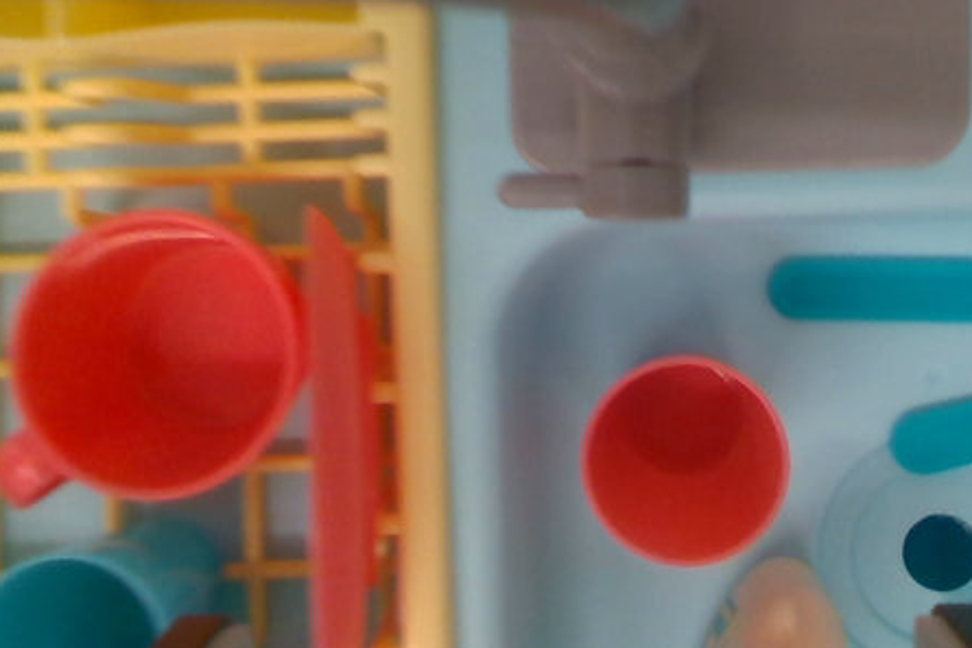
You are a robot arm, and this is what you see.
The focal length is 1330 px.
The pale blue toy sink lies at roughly twelve inches from the camera.
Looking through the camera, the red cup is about twelve inches away.
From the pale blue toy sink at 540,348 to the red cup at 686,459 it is two inches.
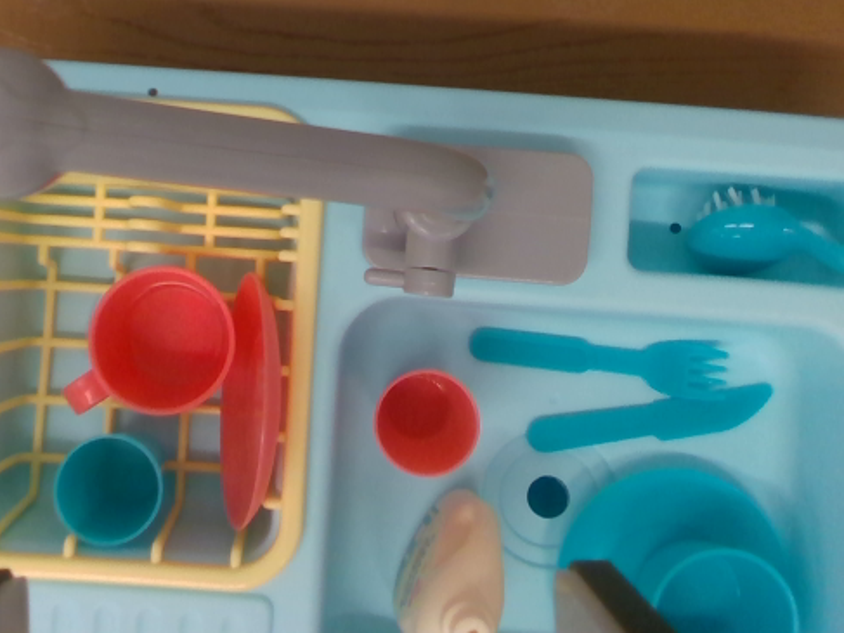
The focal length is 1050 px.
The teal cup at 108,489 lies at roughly seventeen inches from the camera.
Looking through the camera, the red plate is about sixteen inches away.
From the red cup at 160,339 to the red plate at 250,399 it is three inches.
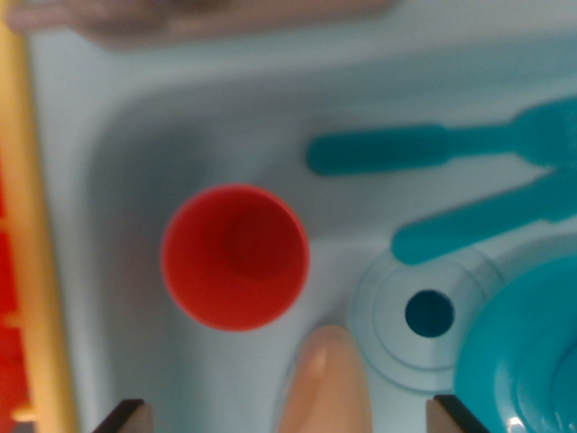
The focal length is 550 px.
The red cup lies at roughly eight inches from the camera.
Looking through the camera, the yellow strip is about six inches away.
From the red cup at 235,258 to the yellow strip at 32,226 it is three inches.
